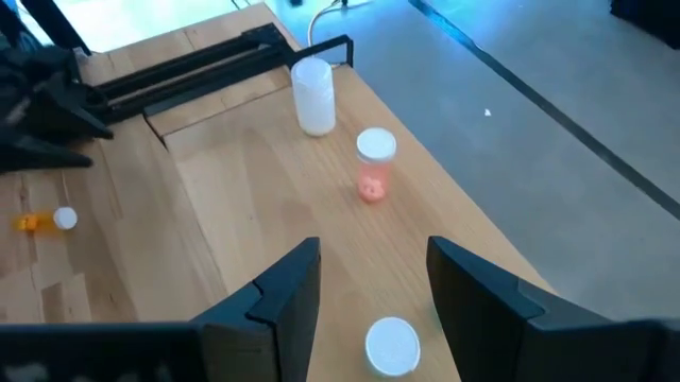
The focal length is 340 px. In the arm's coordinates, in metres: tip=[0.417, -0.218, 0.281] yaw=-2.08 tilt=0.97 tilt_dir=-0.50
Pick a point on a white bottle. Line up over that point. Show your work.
White bottle: pixel (312, 70)
Where the gripper would land: (367, 341)
Gap right in the picture: about -0.039 m
Gap up in the picture: about 0.183 m
Picture right, in the arm's axes = (cos(yaw), sin(yaw)) = (cos(-2.08), sin(-2.08)) = (-0.487, -0.873)
Picture up, in the arm's axes = (-sin(yaw), cos(yaw)) = (0.873, -0.487)
Move = gap right * picture right + gap up * picture up = -0.039 * (-0.487, -0.873) + 0.183 * (0.873, -0.487) = (0.179, -0.055) m
New position = tip + move = (0.417, -0.218) + (0.179, -0.055) = (0.596, -0.273) m
Distance to move = sqrt(0.179^2 + (-0.055)^2) = 0.187 m
Lined up before moving (within 0.02 m)? 0.187 >= 0.02, so no
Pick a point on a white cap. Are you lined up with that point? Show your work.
White cap: pixel (393, 344)
Where the gripper would land: (367, 341)
Gap right in the picture: about 0.011 m
Gap up in the picture: about -0.013 m
Picture right, in the arm's axes = (cos(yaw), sin(yaw)) = (cos(-2.08), sin(-2.08)) = (-0.487, -0.873)
Picture up, in the arm's axes = (-sin(yaw), cos(yaw)) = (0.873, -0.487)
Move = gap right * picture right + gap up * picture up = 0.011 * (-0.487, -0.873) + (-0.013) * (0.873, -0.487) = (-0.017, -0.003) m
New position = tip + move = (0.417, -0.218) + (-0.017, -0.003) = (0.400, -0.221) m
Distance to move = sqrt((-0.017)^2 + (-0.003)^2) = 0.017 m
Lined up (within 0.02 m)? 0.017 < 0.02, so yes
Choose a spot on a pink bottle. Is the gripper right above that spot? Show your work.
Pink bottle: pixel (376, 142)
Where the gripper would land: (367, 341)
Gap right in the picture: about 0.007 m
Gap up in the picture: about 0.112 m
Picture right, in the arm's axes = (cos(yaw), sin(yaw)) = (cos(-2.08), sin(-2.08)) = (-0.487, -0.873)
Picture up, in the arm's axes = (-sin(yaw), cos(yaw)) = (0.873, -0.487)
Move = gap right * picture right + gap up * picture up = 0.007 * (-0.487, -0.873) + 0.112 * (0.873, -0.487) = (0.094, -0.061) m
New position = tip + move = (0.417, -0.218) + (0.094, -0.061) = (0.511, -0.279) m
Distance to move = sqrt(0.094^2 + (-0.061)^2) = 0.112 m
Lined up (within 0.02 m)? 0.112 >= 0.02, so no
